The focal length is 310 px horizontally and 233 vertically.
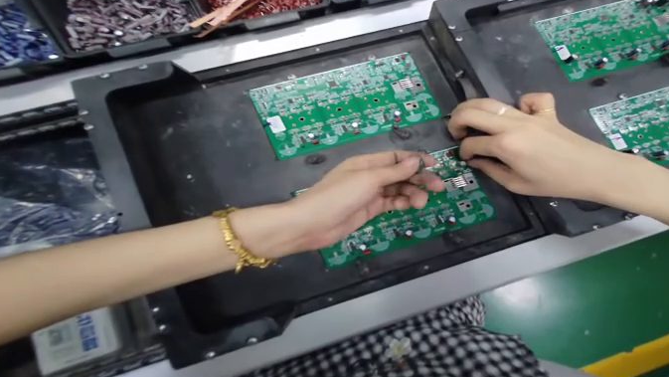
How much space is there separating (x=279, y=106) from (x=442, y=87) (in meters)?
0.16

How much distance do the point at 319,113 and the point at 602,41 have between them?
1.021ft

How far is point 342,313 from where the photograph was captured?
0.30 meters

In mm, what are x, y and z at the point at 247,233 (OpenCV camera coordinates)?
(-48, 33, 212)

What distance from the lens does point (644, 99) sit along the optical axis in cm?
24.3

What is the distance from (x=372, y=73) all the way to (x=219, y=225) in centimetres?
21.5

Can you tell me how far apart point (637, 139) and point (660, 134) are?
25mm

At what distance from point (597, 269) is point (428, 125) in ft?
3.38

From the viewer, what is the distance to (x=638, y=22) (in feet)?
0.79

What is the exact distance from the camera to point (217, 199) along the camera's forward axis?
0.31m

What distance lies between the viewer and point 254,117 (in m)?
0.31

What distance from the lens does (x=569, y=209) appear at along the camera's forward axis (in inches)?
8.64

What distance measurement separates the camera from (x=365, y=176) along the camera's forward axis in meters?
0.21

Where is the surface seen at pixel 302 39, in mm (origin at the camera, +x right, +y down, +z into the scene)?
(-29, -190, 288)

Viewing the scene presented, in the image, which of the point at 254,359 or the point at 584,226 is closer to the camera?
the point at 584,226

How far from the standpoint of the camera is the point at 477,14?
26.8cm

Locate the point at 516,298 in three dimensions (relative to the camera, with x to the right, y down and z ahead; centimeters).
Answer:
(59.4, 47.1, 98.0)

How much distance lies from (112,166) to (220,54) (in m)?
0.15

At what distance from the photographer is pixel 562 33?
253 millimetres
